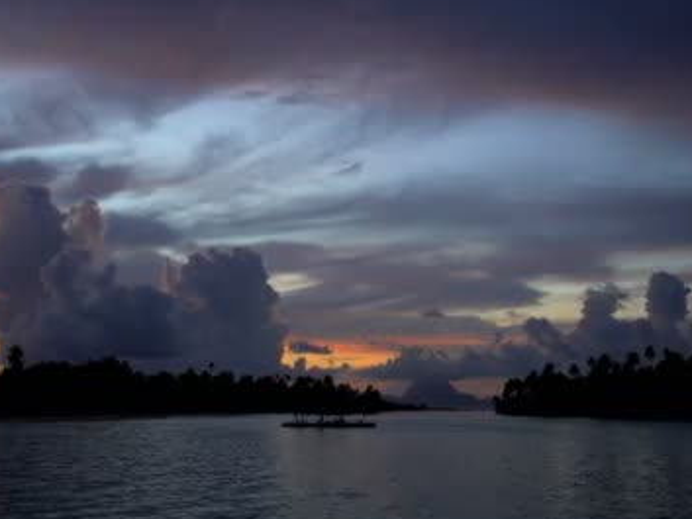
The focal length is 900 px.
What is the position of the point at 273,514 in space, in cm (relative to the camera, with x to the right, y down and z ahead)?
(-448, 1572, 5551)

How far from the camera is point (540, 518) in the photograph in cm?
5492

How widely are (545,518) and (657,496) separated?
17852 millimetres

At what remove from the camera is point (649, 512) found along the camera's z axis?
193 ft

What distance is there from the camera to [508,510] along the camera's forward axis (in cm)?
5879

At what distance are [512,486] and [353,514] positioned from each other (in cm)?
2338

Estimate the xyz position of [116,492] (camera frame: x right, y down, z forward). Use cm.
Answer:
(-1683, 1715, 6583)

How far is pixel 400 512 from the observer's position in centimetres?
5699

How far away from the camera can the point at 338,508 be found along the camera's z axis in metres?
59.3

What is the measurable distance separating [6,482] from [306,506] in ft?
86.3

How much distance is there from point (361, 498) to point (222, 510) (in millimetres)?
12243

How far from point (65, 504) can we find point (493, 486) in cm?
3450

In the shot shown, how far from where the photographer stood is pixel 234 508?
58.2 metres

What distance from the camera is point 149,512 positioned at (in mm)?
54942

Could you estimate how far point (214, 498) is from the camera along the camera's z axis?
63.7m

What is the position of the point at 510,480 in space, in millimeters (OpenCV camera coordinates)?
(14532, 19639, 80255)

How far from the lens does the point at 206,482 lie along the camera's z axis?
75216 mm
